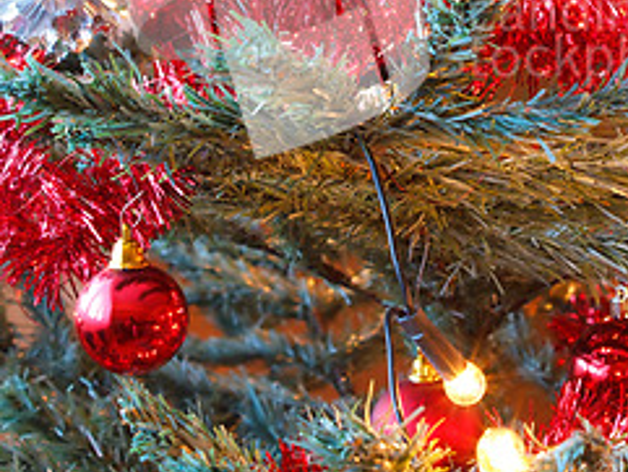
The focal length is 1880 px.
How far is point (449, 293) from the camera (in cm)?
127.8
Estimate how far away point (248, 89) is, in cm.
92.7
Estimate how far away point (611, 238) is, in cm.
111.0
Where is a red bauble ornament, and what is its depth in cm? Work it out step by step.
Position in the image: (131, 314)
Endpoints: (126, 233), (134, 374)
Span in pixels = sqrt((134 - 126)^2 + (374 - 233)^2) = 141 px
Physical span ≈ 7.9 cm
Depth = focal length * physical span / span in pixels = 1880 * 7.9 / 141 = 105.3 cm
